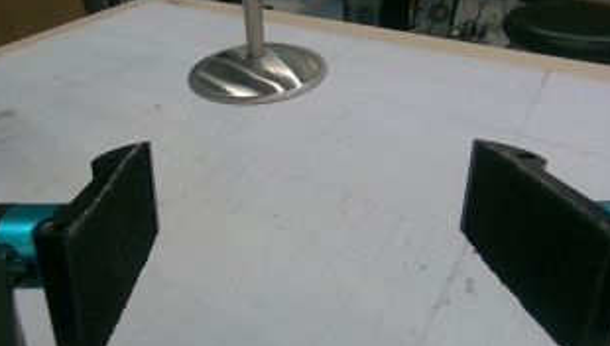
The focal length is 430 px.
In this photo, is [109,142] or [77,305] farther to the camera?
[109,142]

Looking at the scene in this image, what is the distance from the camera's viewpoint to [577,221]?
73mm

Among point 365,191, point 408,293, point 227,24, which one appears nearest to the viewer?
point 408,293

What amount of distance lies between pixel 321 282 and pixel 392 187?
0.308 ft

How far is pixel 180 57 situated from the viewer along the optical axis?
497 millimetres

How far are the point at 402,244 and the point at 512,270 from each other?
0.566ft

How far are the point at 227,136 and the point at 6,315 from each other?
314 millimetres

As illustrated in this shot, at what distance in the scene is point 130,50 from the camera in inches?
20.57

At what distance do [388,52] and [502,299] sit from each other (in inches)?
12.80

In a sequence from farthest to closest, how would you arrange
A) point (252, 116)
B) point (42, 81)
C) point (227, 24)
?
point (227, 24)
point (42, 81)
point (252, 116)

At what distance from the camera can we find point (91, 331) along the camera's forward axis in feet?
0.219

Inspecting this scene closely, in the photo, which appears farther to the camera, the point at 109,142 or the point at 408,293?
the point at 109,142

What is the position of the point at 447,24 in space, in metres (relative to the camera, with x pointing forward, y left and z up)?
(1.818, -0.594, 0.624)

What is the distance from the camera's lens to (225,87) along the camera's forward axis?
0.415 meters

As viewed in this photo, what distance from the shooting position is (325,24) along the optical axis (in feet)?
1.853

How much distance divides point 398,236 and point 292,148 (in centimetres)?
11.5

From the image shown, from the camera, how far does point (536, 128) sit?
0.354m

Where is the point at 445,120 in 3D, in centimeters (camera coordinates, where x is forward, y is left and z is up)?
(36.8, -11.7, 4.4)

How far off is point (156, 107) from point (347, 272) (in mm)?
258

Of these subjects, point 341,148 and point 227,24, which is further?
point 227,24

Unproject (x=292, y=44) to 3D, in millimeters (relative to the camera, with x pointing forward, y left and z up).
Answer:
(516, 16, 158)

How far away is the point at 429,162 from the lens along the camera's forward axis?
32.3 cm

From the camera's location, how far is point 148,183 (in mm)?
92
